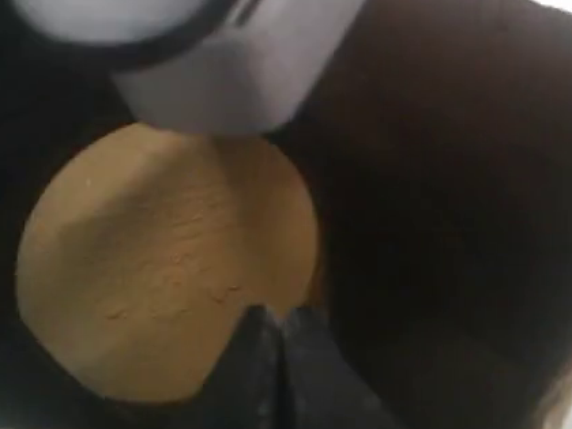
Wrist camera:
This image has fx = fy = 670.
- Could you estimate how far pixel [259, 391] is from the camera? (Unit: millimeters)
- about 90mm
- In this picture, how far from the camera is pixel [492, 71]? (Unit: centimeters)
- about 21.3cm
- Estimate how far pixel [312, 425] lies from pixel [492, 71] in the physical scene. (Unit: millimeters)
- about 162mm
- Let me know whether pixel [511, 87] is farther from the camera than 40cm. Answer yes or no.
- no
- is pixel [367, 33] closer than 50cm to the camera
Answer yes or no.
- yes
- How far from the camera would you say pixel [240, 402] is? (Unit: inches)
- about 3.4in
